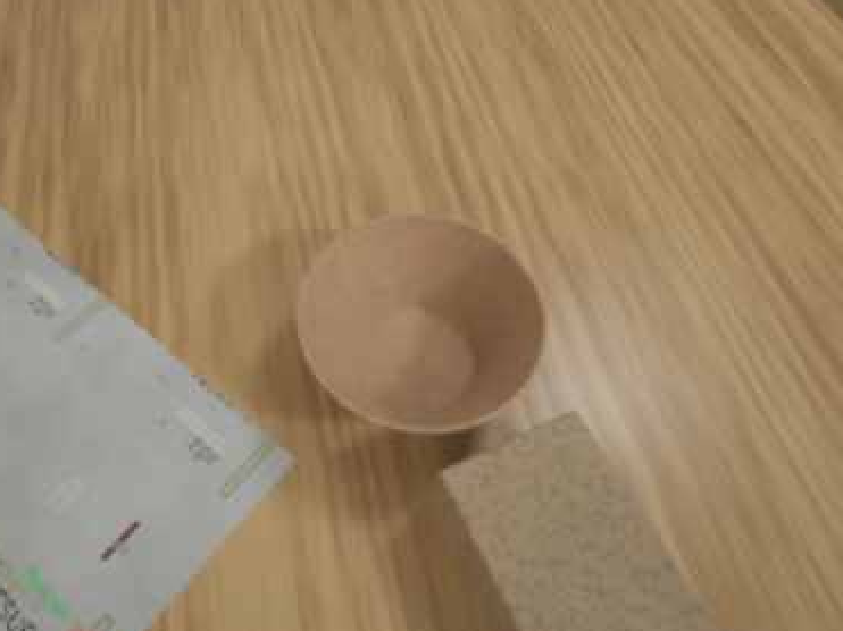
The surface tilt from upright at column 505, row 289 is 27°.
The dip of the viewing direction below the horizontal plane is 60°.
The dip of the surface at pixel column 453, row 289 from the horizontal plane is 61°.
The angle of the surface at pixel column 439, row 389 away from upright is 90°.
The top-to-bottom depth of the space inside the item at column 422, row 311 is 41 mm.
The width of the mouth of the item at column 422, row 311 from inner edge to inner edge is 94 mm.
